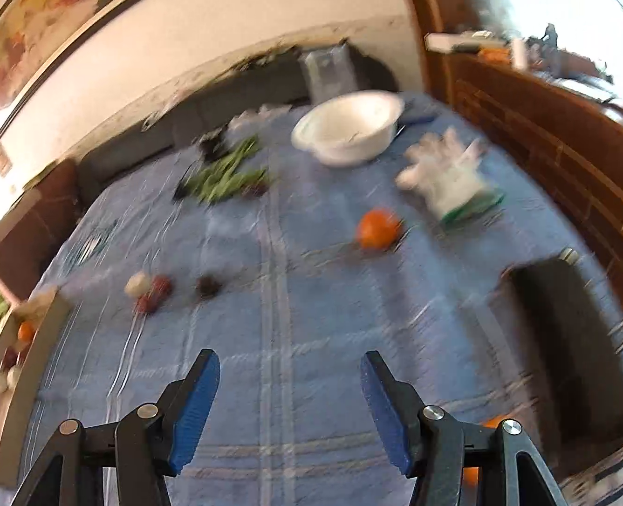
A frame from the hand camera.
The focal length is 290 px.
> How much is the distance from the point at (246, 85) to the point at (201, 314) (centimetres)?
about 126.9 cm
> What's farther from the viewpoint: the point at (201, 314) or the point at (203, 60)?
the point at (203, 60)
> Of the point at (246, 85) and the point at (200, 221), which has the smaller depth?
the point at (200, 221)
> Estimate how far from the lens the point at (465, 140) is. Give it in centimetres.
about 34.6 cm
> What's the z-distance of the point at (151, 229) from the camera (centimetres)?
about 39.9 cm
